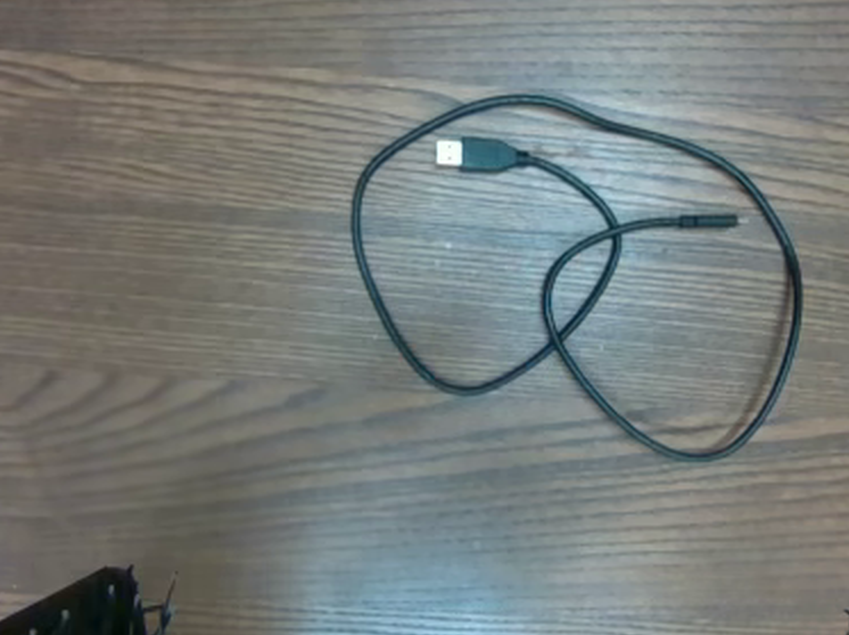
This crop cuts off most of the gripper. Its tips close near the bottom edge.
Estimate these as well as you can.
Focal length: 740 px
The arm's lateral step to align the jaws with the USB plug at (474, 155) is 1.8 centimeters left.
